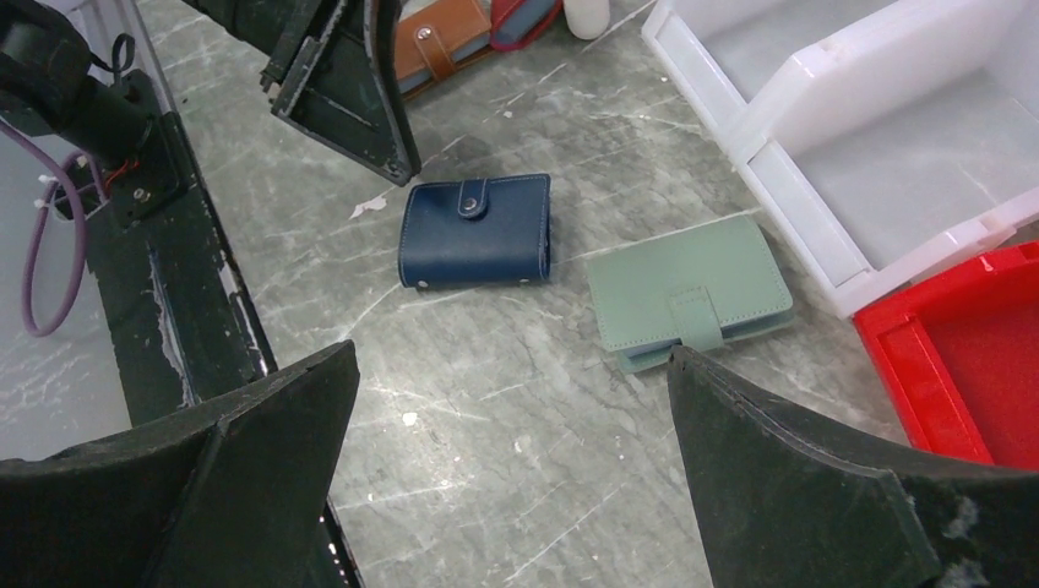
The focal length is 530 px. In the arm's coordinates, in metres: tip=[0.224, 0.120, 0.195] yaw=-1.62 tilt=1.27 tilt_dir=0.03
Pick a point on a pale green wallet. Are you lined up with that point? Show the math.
Pale green wallet: at (690, 290)
Where the gripper would land if lowered vertically: (603, 438)
Error right in the image ~ 0.059 m
Error up in the image ~ 0.076 m
Image right, in the arm's axes = (cos(yaw), sin(yaw)) = (cos(-1.62), sin(-1.62)) = (-0.049, -0.999)
Image up, in the arm's axes = (-sin(yaw), cos(yaw)) = (0.999, -0.049)
Move = error right * image right + error up * image up = 0.059 * (-0.049, -0.999) + 0.076 * (0.999, -0.049) = (0.073, -0.063) m
Target = tip + move = (0.224, 0.120) + (0.073, -0.063) = (0.297, 0.057) m
Length of the move = sqrt(0.073**2 + (-0.063)**2) = 0.096 m
Lined up (within 0.02 m)? 0.096 >= 0.02, so no
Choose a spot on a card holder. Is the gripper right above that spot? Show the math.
Card holder: at (441, 43)
Where the gripper would land if lowered vertically: (603, 438)
Error right in the image ~ -0.109 m
Error up in the image ~ 0.312 m
Image right, in the arm's axes = (cos(yaw), sin(yaw)) = (cos(-1.62), sin(-1.62)) = (-0.049, -0.999)
Image up, in the arm's axes = (-sin(yaw), cos(yaw)) = (0.999, -0.049)
Move = error right * image right + error up * image up = -0.109 * (-0.049, -0.999) + 0.312 * (0.999, -0.049) = (0.317, 0.094) m
Target = tip + move = (0.224, 0.120) + (0.317, 0.094) = (0.541, 0.214) m
Length of the move = sqrt(0.317**2 + 0.094**2) = 0.331 m
Lined up (within 0.02 m)? 0.331 >= 0.02, so no
